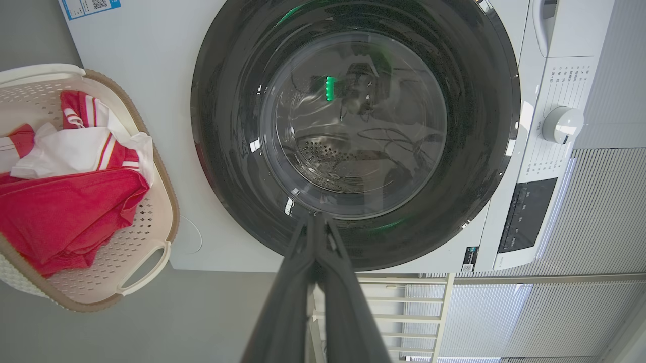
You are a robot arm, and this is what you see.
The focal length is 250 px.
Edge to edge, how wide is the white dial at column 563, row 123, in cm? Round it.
4 centimetres

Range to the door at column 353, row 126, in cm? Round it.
39 centimetres

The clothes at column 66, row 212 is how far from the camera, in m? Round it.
0.30 metres

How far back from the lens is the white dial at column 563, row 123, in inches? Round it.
12 inches

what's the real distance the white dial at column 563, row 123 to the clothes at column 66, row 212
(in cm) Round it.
66 centimetres

